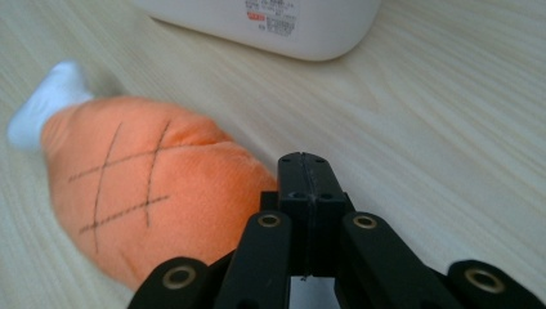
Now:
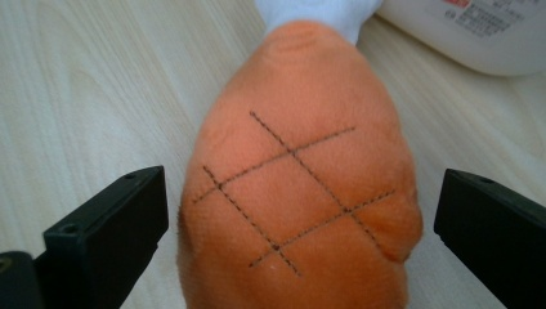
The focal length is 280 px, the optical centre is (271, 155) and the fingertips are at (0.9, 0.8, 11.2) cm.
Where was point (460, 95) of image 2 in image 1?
[308, 81]
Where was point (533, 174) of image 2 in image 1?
[373, 124]
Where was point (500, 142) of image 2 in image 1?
[344, 107]
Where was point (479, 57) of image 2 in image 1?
[300, 50]
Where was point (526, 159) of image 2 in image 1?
[365, 114]
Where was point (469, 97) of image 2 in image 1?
[315, 80]
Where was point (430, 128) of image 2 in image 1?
[288, 109]
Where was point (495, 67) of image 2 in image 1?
[315, 54]
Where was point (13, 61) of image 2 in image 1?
out of view
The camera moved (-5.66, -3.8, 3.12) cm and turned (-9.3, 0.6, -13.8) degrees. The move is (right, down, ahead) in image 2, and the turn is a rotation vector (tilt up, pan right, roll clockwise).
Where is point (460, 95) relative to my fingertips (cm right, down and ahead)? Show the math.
Same point in image 1: (308, 81)
Lens distortion: small
Without the rotation = (308, 81) rotated by (9.3, -0.6, 13.8) degrees = (330, 42)
Parallax in x = 330 - 460 = -130 px
Pixels from centre = 330 - 271 = 59 px
Depth = (focal length * move right - pixels from centre * move ahead) / parallax = (280 * (-5.66) - 59 * 3.12) / (-130) = (-1584.8 - 184.08) / (-130) = -1768.88 / (-130) = 13.6 cm
Right of the camera = (x - centre x) * depth / focal length = (460 - 271) * 13.6 / 280 = 9.2 cm
Down from the camera = (y - centre y) * depth / focal length = (95 - 155) * 13.6 / 280 = -2.9 cm
From the fingertips = (right, down, depth) - fingertips = (9.2, -2.9, 13.6) - (0.9, 0.8, 11.2) = (8.3, -3.7, 2.4) cm
Between the fingers? no
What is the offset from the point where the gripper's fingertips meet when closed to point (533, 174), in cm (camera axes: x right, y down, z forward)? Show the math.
Same point in image 1: (373, 124)
Lens distortion: small
Without the rotation = (373, 124) rotated by (9.3, -0.6, 13.8) degrees = (382, 103)
Parallax in x = 382 - 533 = -151 px
Pixels from centre = 382 - 271 = 111 px
Depth = (focal length * move right - pixels from centre * move ahead) / parallax = (280 * (-5.66) - 111 * 3.12) / (-151) = (-1584.8 - 346.32) / (-151) = -1931.12 / (-151) = 12.8 cm
Right of the camera = (x - centre x) * depth / focal length = (533 - 271) * 12.8 / 280 = 12.0 cm
Down from the camera = (y - centre y) * depth / focal length = (174 - 155) * 12.8 / 280 = 0.9 cm
From the fingertips = (right, down, depth) - fingertips = (12.0, 0.9, 12.8) - (0.9, 0.8, 11.2) = (11.1, 0.1, 1.6) cm
Between the fingers? no
